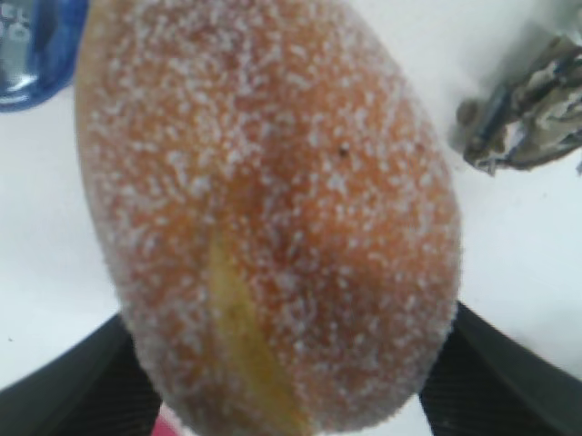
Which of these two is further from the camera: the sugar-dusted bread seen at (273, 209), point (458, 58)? Point (458, 58).
